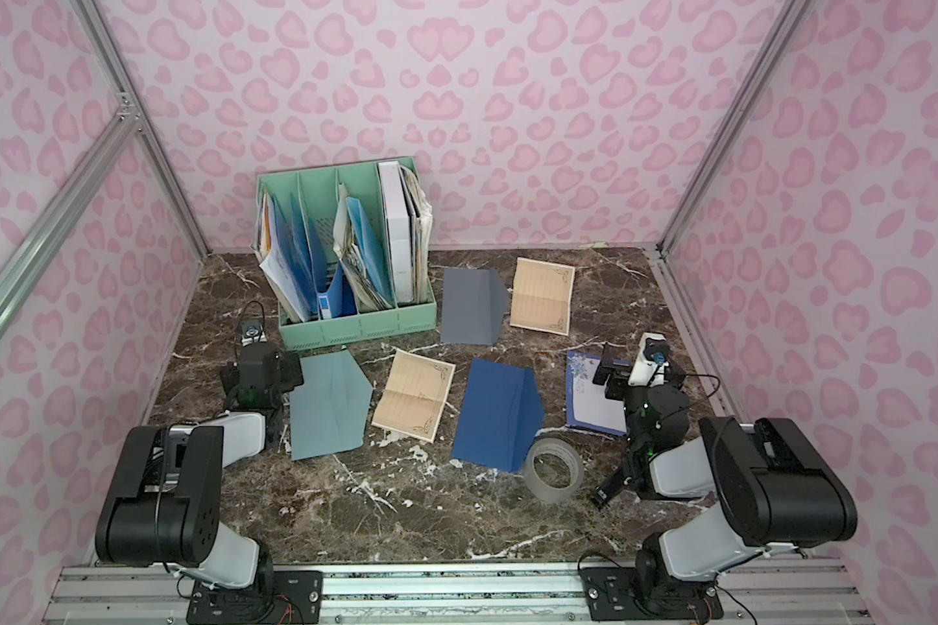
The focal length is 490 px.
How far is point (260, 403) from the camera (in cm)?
74.8
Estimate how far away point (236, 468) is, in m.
0.885
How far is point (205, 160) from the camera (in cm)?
107.4
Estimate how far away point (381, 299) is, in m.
1.013
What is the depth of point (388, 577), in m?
0.786
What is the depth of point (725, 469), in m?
0.497
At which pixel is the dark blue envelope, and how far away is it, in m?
(501, 415), 0.945 m
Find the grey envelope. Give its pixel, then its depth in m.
(475, 302), 1.136 m
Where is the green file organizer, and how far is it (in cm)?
(344, 251), 91.6 cm
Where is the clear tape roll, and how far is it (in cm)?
(565, 450), 86.4 cm
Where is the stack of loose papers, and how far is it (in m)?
(421, 218), 0.927 m
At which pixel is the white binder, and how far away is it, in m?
(399, 226), 0.953 m
